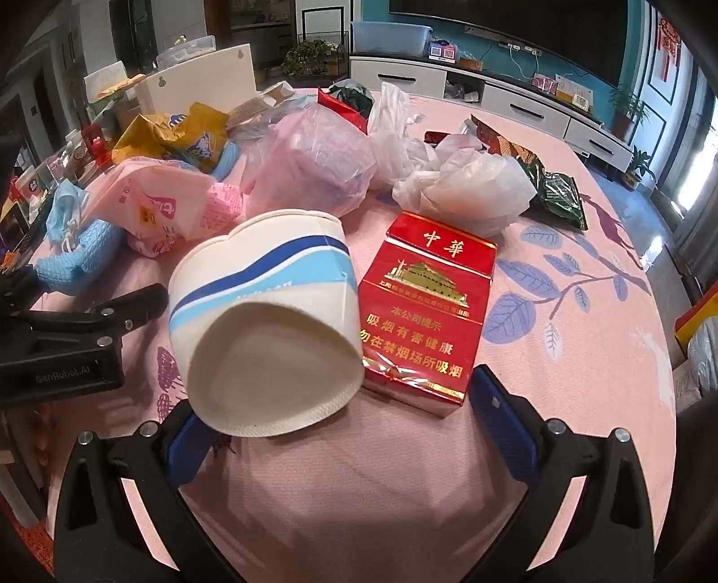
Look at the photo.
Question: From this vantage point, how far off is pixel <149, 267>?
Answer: ~153 millimeters.

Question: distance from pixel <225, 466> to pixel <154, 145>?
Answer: ~229 millimeters.

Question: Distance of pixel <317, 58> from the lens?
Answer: ~1395 millimeters.

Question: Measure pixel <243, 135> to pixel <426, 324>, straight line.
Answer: ~258 millimeters.

